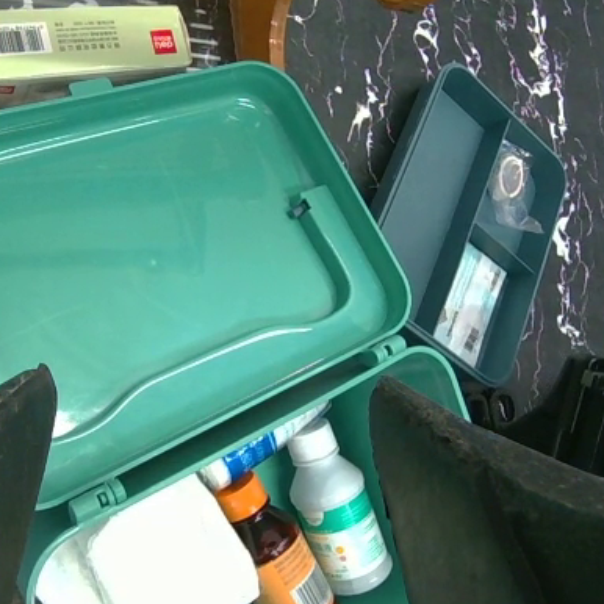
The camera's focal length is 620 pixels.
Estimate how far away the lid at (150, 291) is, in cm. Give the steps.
Actual size ≈ 15.6 cm
Edges: (70, 97), (206, 427)
Apparent size = √((206 - 70)² + (427 - 97)²) = 357 px
Distance = focal length · actual size / apparent size = 620 · 15.6 / 357 = 27.1 cm
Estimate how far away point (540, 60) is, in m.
0.559
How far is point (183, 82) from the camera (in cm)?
30.0
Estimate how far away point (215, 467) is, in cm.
32.8
